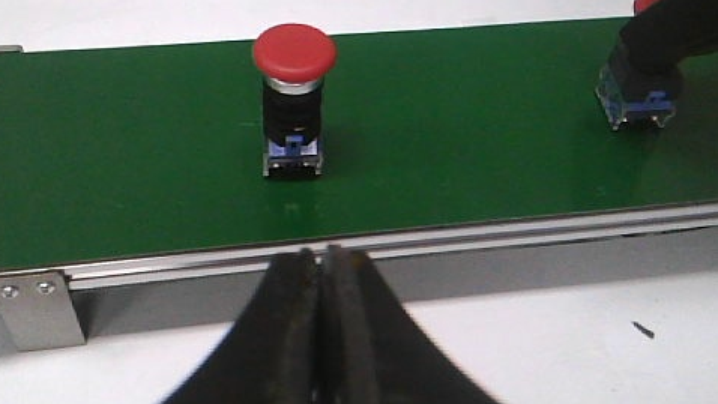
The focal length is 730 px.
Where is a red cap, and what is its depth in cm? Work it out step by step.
Location: (292, 53)
Edge pixels: (254, 54), (335, 54)
Apparent size = 335 - 254 = 81 px
Real size ~ 3.4 cm
Distance from the camera = focal length * real size / apparent size = 730 * 3.4 / 81 = 30.6 cm
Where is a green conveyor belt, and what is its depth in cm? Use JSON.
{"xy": [5, 161], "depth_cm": 37.5}
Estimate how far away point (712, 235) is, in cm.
45.0
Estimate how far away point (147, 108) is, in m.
0.404
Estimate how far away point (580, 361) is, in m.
0.391
